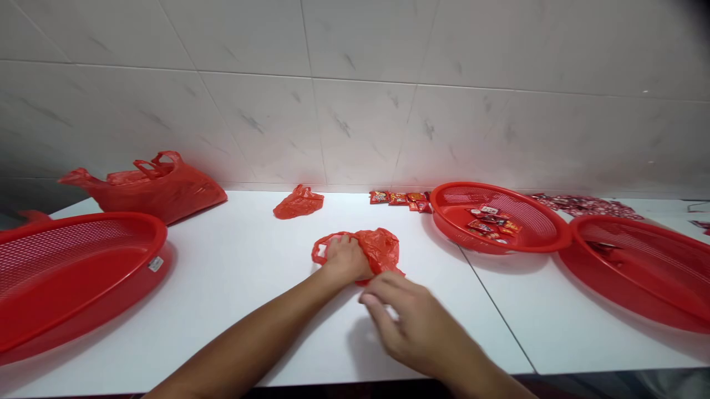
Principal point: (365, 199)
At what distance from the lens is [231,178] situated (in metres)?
0.63

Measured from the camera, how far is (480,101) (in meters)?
0.45

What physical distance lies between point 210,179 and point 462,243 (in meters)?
0.82

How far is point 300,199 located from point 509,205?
74.5 cm

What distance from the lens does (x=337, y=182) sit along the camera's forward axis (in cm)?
66.1

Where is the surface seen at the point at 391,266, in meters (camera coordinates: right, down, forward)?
(0.051, 0.177, 0.350)

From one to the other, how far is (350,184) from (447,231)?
1.303ft

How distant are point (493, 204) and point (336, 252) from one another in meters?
0.63

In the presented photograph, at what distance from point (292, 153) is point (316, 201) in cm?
21.6

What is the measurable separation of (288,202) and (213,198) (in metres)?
0.26

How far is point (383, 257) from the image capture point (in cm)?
35.2

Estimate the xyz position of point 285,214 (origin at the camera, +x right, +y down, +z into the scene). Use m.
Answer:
(-0.257, 0.064, 0.559)

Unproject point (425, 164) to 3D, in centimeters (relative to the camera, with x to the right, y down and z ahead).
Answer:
(21.0, -16.4, 62.3)

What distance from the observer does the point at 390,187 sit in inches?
27.68

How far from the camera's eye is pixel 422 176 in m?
0.67

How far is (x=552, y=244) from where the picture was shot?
0.42m

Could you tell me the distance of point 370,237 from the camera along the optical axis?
1.291 ft

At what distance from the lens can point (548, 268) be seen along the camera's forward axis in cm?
47.5
